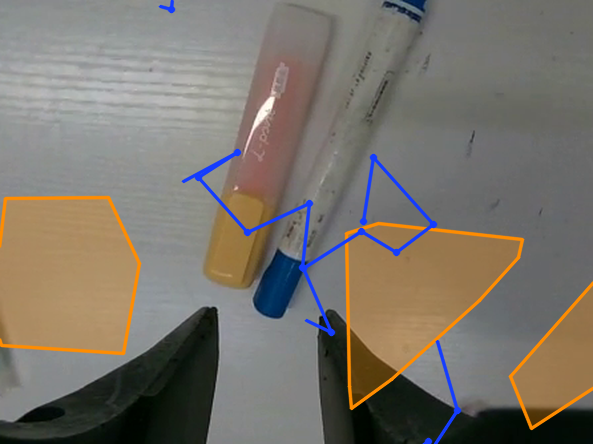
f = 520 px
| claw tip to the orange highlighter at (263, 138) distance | 91 millimeters |
